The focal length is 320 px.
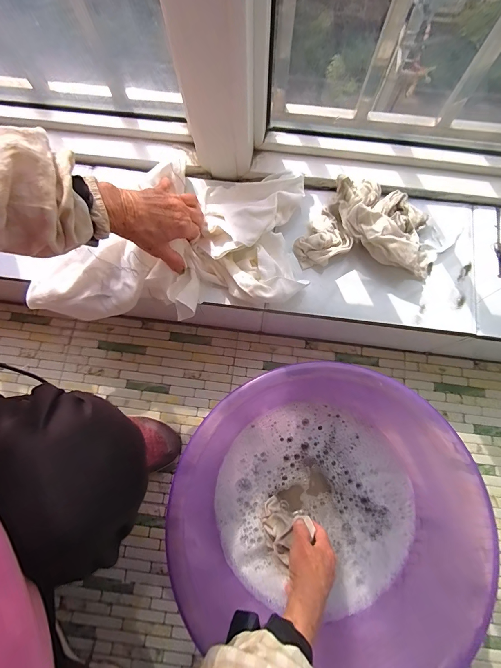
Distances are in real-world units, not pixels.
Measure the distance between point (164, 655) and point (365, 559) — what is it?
326 millimetres

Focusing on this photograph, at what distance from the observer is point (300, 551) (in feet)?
1.268

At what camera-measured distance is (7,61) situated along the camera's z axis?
737mm

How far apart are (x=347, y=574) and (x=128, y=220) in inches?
21.86

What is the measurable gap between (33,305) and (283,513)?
47.2cm

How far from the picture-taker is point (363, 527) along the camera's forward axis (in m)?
0.474

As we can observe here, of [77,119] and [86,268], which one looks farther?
[77,119]

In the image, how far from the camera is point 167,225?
366 mm

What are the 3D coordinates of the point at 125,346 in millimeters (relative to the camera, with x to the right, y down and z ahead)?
(-228, 23, 573)

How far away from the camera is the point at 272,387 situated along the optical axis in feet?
1.412

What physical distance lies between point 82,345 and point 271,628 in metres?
0.500

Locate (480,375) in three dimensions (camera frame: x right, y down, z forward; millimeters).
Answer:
(408, 73, 559)

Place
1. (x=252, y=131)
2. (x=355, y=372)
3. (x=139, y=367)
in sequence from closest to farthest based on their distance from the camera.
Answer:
(x=355, y=372), (x=252, y=131), (x=139, y=367)

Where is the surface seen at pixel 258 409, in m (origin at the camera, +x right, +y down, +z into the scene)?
(0.012, 0.119, 0.497)

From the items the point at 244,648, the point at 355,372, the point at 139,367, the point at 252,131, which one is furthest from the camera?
the point at 139,367

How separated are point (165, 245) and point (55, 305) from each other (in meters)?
0.195

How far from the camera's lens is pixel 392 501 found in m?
0.481

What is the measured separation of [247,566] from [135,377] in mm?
345

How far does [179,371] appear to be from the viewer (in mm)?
561

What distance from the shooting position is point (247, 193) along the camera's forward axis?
471 mm

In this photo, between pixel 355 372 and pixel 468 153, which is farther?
pixel 468 153

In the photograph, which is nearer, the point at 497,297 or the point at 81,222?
the point at 81,222

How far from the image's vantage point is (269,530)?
46.0 centimetres
